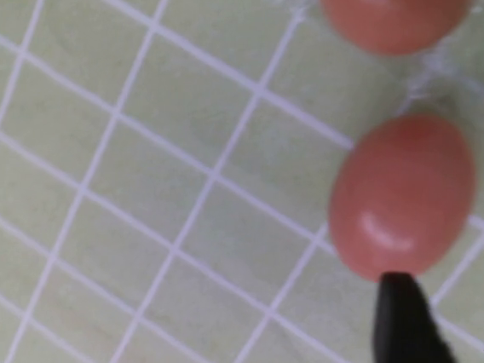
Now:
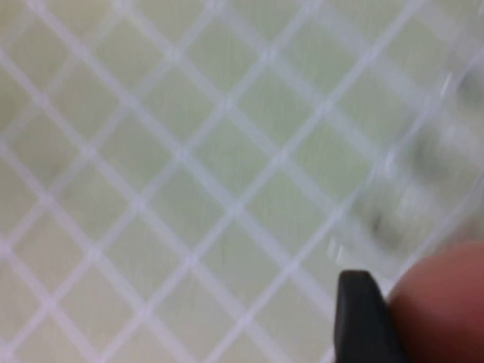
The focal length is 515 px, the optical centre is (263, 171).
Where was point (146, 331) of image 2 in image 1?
[15, 183]
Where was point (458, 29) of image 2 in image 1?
out of view
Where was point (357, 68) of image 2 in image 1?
out of view
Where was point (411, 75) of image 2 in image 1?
out of view
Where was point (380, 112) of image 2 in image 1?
out of view
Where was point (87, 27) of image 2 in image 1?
out of view
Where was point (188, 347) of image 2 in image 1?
[70, 192]
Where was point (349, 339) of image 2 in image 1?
on the gripper
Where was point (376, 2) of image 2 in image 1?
out of view
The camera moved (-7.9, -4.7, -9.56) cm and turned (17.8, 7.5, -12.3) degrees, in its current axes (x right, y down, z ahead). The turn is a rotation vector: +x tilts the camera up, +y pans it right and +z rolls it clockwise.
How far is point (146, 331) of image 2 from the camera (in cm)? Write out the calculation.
In image 1: (15, 183)
Lens distortion: small
Corrected for the turn = (15, 183) rotated by (-17.8, -7.5, 12.3) degrees = (-102, 287)
Shift in x = -102 - 146 = -248 px
Pixels from centre = -102 - 263 = -365 px
Depth = (focal length * move right - pixels from centre * move ahead) / shift = (515 * (-7.9) - (-365) * (-9.56)) / (-248) = (-4068.5 - 3489.4) / (-248) = -7557.9 / (-248) = 30.5 cm
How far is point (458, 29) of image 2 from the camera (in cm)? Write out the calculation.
In image 1: out of view, so can't triangulate
Depth ≈ 29.3 cm
